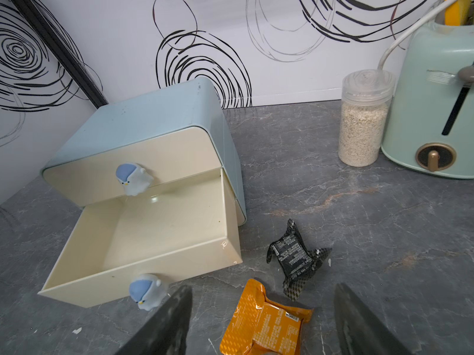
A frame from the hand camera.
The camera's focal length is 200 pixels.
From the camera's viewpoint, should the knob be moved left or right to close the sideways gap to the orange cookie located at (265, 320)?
right
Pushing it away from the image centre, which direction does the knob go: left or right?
left
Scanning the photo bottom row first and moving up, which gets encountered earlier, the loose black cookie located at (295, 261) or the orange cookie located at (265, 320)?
the orange cookie
